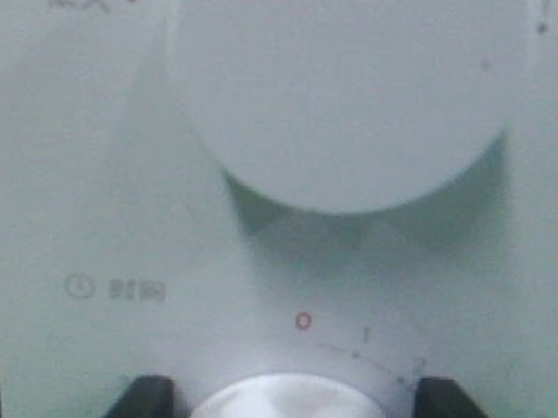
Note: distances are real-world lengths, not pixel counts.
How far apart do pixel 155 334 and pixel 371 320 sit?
0.031 meters

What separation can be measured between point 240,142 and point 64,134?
28 mm

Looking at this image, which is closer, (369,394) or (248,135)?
(248,135)

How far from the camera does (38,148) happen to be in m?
0.101

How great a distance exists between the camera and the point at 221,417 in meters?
0.113

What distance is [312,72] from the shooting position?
79 millimetres

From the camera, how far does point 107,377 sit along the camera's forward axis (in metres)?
0.116

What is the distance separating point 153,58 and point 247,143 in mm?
20

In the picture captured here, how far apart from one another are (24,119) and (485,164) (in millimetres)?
58

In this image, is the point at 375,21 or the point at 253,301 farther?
the point at 253,301

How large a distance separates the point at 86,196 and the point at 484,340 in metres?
0.059

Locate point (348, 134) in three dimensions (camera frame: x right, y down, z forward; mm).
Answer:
(7, -8, 82)

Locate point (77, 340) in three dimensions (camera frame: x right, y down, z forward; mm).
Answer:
(-29, 19, 114)

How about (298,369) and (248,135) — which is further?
(298,369)

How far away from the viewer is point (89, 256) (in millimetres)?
108

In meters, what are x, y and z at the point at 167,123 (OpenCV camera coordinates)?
(-0.014, -0.011, 0.098)

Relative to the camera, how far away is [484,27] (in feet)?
0.254

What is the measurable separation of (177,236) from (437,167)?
0.126 feet

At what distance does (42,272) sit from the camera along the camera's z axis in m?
0.109

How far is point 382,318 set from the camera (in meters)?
0.112

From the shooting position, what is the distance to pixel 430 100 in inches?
3.17
